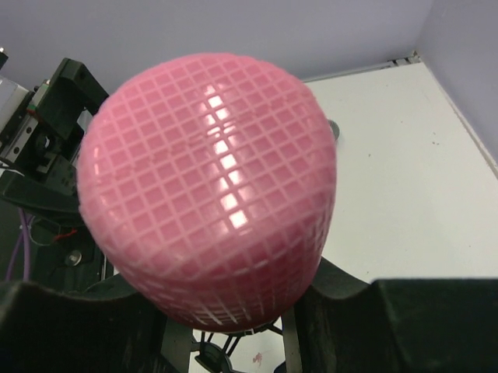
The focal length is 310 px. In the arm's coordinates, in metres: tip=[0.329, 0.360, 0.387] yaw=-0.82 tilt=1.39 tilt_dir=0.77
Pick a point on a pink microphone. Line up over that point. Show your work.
Pink microphone: at (206, 163)
Going straight down, the gripper lands at: (238, 228)
Offset right in the picture ≈ 0.005 m, after correcting for the viewing angle (in raw pixels, the point is left of the landing spot)
Offset up in the picture ≈ -0.022 m, after correcting for the viewing angle (in raw pixels, the point is above the landing spot)
Picture right, in the arm's axes = (cos(yaw), sin(yaw)) = (cos(-0.82), sin(-0.82)) = (0.682, -0.731)
Picture up, in the arm's axes = (-sin(yaw), cos(yaw)) = (0.731, 0.682)
Move = offset right × picture right + offset up × picture up = 0.005 × (0.682, -0.731) + (-0.022) × (0.731, 0.682) = (-0.013, -0.019) m
Goal = tip + move = (0.329, 0.360) + (-0.013, -0.019) = (0.316, 0.341) m
Distance to move = √((-0.013)² + (-0.019)²) = 0.023 m
Lined up already (within 0.02 m)? 0.023 ≥ 0.02, so no
